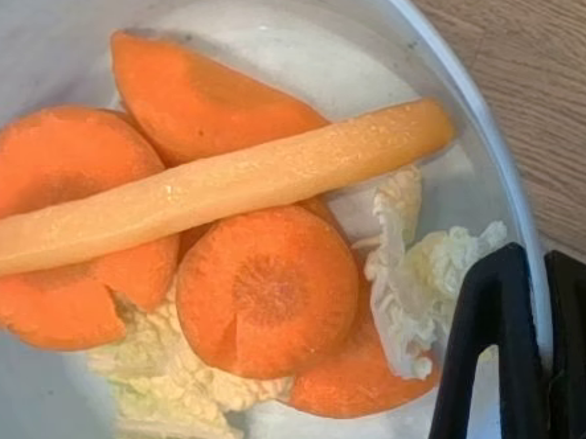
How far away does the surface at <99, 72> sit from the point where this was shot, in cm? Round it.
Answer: About 17 cm
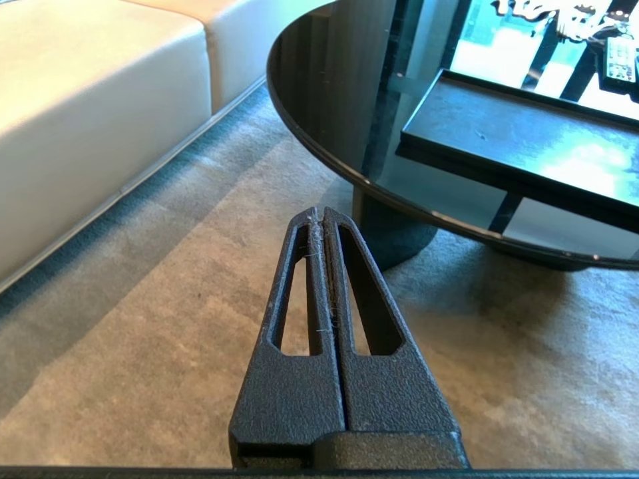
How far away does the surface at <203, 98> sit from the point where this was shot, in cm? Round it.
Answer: About 115 cm
